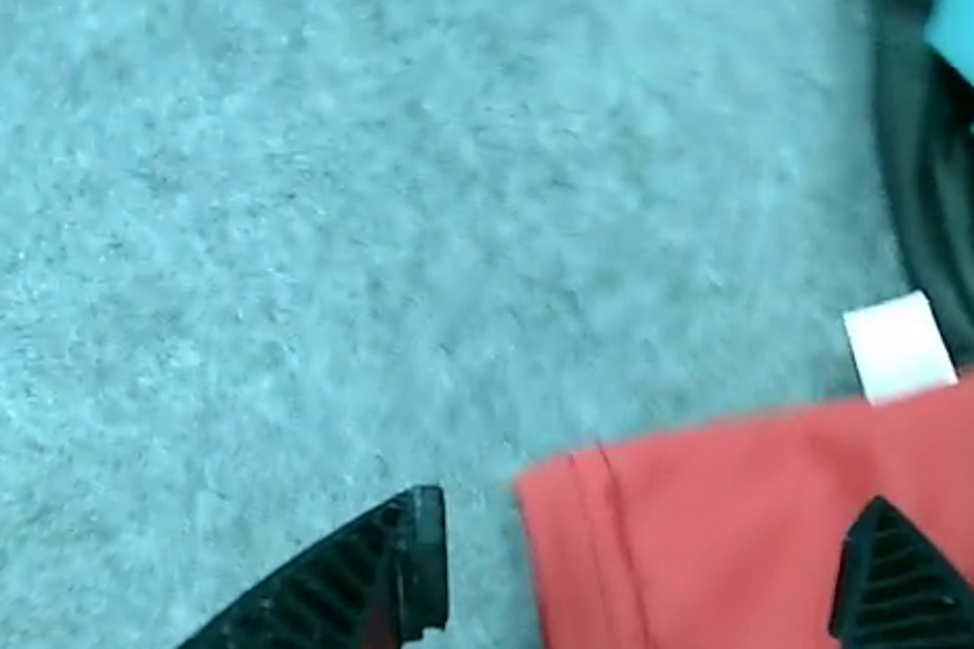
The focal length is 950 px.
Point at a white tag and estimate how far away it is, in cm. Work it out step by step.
Position in the image: (897, 347)
Edges: (854, 361), (939, 336)
Size in the image = √((939 - 854)² + (361 - 336)²) = 89 px
Physical size ≈ 1.5 cm
Depth = focal length × physical size / size in the image = 950 × 1.5 / 89 = 16.0 cm
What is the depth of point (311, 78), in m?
0.18
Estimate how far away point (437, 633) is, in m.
0.17
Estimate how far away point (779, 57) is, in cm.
17.6
